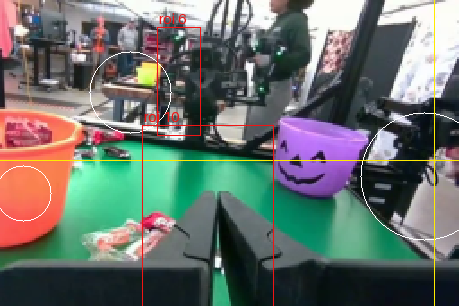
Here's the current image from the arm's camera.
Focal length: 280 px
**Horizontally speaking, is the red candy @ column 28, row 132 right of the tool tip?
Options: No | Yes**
No

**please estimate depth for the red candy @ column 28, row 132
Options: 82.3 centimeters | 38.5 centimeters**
38.5 centimeters

